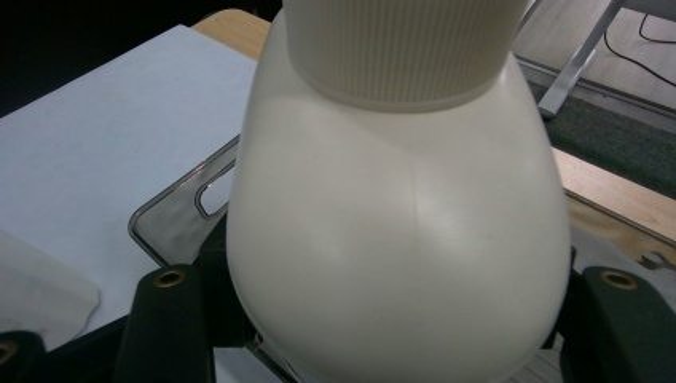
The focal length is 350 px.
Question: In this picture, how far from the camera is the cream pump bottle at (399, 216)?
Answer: The camera is 2.3 in from the cream pump bottle at (399, 216).

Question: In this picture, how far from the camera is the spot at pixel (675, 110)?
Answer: The camera is 48.2 in from the spot at pixel (675, 110).

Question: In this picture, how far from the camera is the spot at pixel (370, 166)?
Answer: The camera is 2.5 in from the spot at pixel (370, 166).

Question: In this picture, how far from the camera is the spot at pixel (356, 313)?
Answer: The camera is 2.3 in from the spot at pixel (356, 313).

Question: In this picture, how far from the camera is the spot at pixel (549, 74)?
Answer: The camera is 53.0 in from the spot at pixel (549, 74).

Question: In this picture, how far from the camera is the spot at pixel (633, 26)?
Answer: The camera is 59.8 in from the spot at pixel (633, 26).

